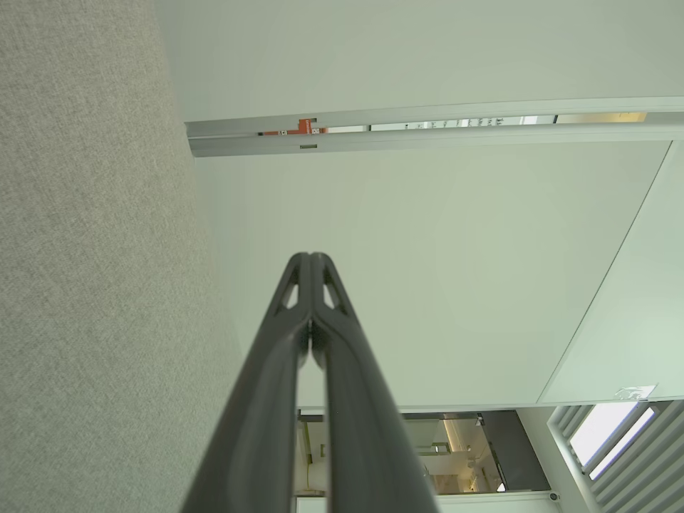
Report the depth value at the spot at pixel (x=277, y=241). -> The depth is 811 millimeters.
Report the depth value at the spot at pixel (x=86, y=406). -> The depth is 186 millimeters.
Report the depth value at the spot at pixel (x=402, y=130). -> The depth is 686 millimeters.
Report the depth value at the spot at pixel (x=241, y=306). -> The depth is 921 millimeters.
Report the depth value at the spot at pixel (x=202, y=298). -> The depth is 376 millimeters.
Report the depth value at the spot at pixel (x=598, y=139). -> The depth is 706 millimeters.
